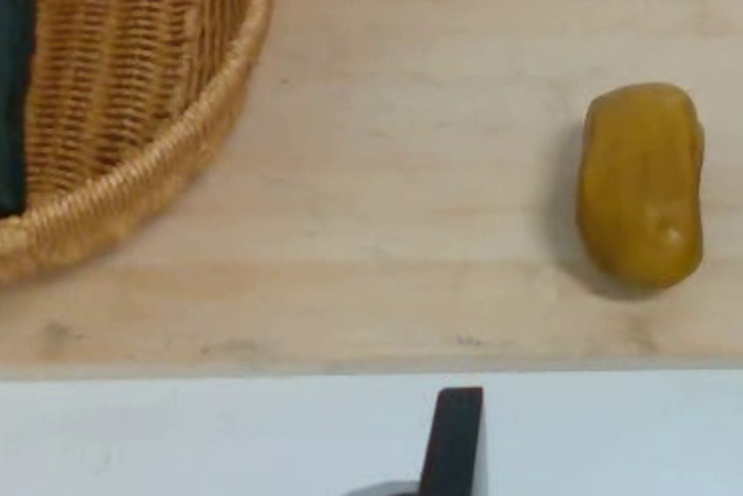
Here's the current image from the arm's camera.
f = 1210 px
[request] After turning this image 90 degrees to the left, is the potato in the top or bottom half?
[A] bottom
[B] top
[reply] B
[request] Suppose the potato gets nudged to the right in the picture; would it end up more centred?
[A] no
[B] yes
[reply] A
